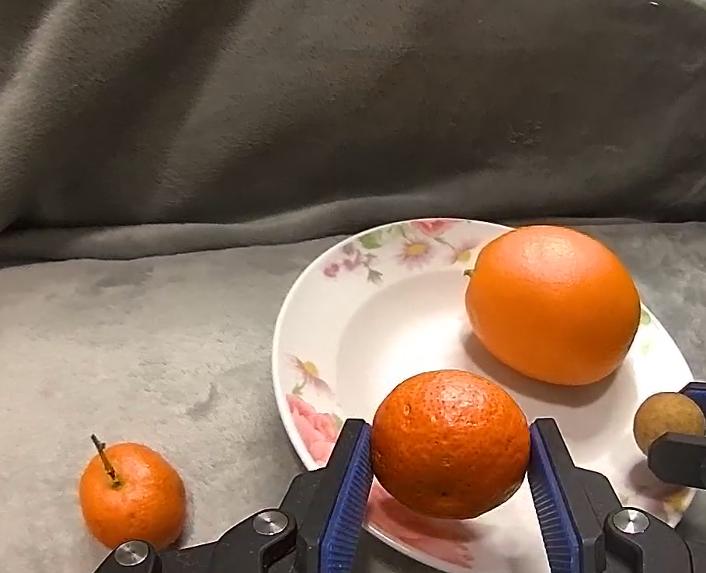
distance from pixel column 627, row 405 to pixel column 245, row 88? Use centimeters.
roughly 22.7 centimeters
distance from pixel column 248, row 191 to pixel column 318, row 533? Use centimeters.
roughly 20.5 centimeters
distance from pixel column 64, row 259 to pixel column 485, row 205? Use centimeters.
roughly 25.9 centimeters
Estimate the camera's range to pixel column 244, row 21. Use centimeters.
roughly 19.1 centimeters
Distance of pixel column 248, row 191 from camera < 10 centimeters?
no
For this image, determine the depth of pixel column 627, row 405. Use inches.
roughly 7.0 inches
